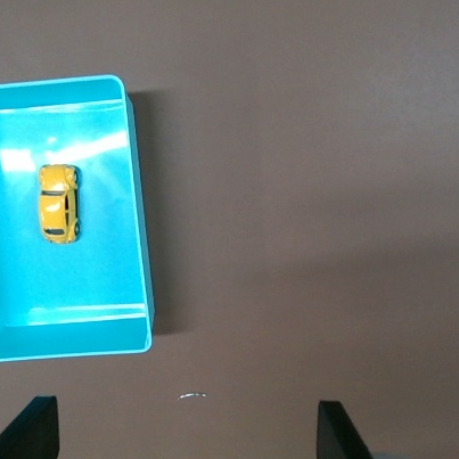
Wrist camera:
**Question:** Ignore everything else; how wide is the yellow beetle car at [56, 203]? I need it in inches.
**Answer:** 1.8 inches

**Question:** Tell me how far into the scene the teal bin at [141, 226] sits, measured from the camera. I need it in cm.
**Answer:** 54.9 centimetres

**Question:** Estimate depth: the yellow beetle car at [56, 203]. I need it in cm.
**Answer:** 56.7 centimetres

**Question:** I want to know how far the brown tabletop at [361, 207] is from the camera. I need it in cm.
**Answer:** 60.7 centimetres

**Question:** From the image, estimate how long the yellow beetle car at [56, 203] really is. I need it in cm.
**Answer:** 10.3 centimetres

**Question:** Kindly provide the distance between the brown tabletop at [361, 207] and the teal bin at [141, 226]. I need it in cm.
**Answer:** 30.0 centimetres

